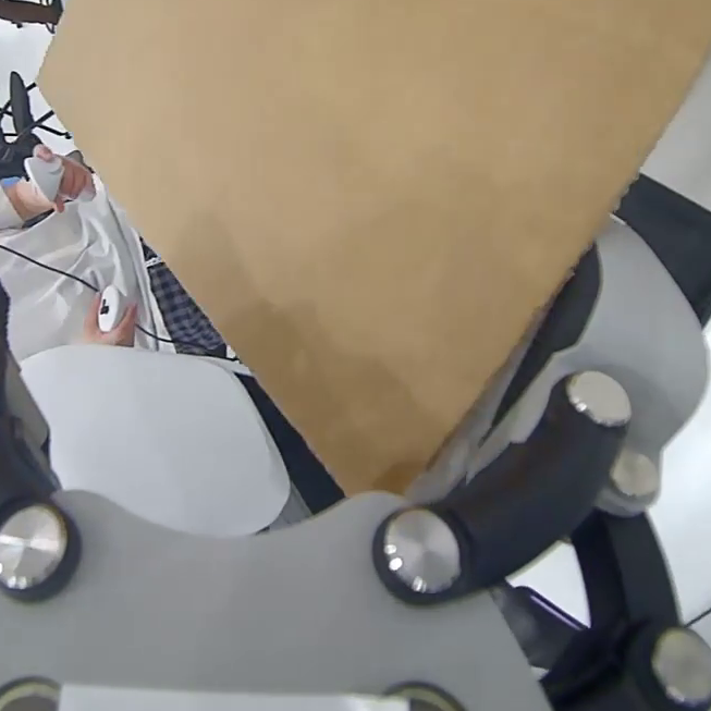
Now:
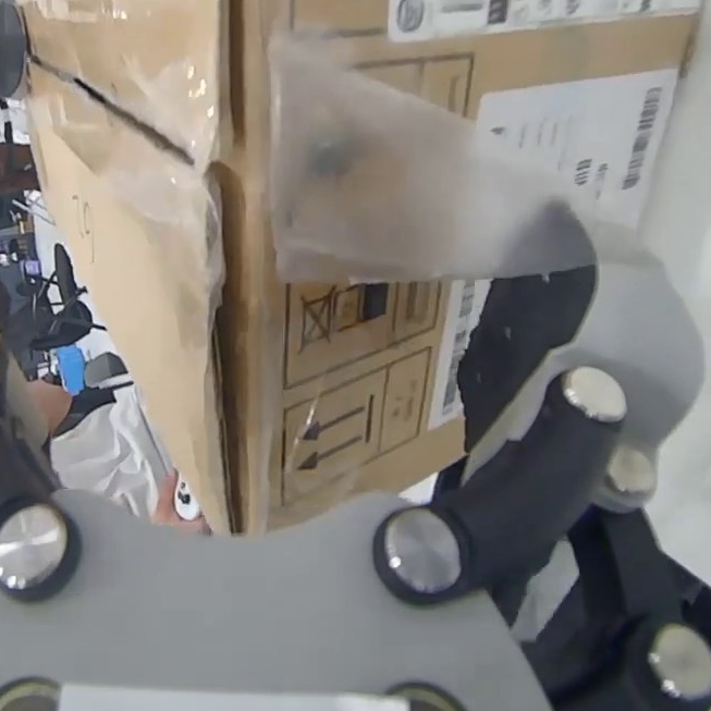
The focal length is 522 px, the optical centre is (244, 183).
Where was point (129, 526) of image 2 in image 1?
on the gripper
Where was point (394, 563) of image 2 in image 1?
on the gripper
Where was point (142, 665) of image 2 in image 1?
on the gripper
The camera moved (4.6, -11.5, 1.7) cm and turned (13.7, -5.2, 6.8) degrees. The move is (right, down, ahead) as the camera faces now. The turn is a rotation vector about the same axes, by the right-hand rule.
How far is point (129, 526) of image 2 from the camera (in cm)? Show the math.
Match in image 1: it moves with the camera, so can't triangulate
Estimated depth ≈ 6.0 cm
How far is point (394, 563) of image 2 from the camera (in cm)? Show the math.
Match in image 1: it moves with the camera, so can't triangulate
Estimated depth ≈ 5.4 cm
